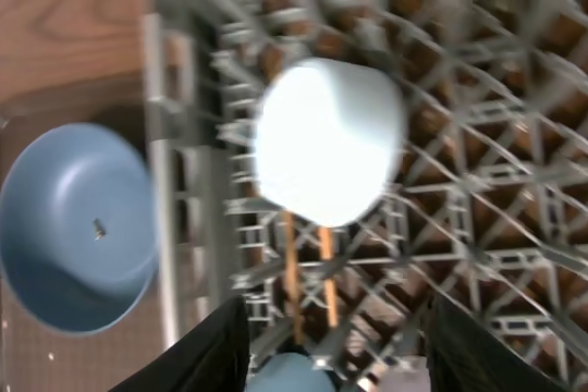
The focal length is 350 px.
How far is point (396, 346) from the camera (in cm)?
28.8
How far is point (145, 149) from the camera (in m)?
0.378
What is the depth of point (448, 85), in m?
0.280
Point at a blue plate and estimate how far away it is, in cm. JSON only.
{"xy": [75, 237], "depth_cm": 39.3}
